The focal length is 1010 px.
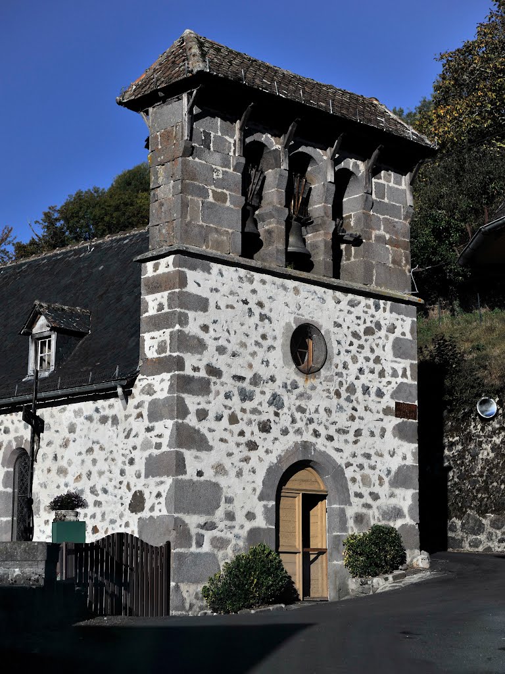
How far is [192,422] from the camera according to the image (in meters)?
14.3

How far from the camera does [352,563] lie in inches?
629

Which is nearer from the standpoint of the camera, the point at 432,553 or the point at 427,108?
the point at 432,553

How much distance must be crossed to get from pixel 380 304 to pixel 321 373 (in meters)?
1.92

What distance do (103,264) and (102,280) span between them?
2.91ft

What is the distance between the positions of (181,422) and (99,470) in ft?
6.10

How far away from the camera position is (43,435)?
647 inches

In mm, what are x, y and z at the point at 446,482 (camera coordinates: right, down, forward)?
(4299, 3219, 22344)

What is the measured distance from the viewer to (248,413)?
15.1 meters

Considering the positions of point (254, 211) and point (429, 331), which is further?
point (429, 331)

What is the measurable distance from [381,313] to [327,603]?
16.8 ft

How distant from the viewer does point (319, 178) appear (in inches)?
667

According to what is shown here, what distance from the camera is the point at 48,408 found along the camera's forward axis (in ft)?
54.0

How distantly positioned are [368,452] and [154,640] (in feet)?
22.4

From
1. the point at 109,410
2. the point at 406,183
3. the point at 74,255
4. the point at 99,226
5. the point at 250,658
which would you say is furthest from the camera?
the point at 99,226

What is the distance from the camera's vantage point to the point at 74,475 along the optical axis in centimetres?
1566

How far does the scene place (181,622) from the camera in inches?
490

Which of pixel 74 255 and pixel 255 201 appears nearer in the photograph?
pixel 255 201

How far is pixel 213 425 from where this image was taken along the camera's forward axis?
14.6m

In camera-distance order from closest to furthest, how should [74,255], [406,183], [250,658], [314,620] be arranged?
[250,658] < [314,620] < [406,183] < [74,255]

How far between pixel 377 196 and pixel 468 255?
6.79 m

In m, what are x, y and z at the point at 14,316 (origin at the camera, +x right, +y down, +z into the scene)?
(-4.90, -0.43, 20.73)

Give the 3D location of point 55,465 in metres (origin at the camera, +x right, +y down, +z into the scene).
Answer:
(-3.14, 2.05, 16.05)
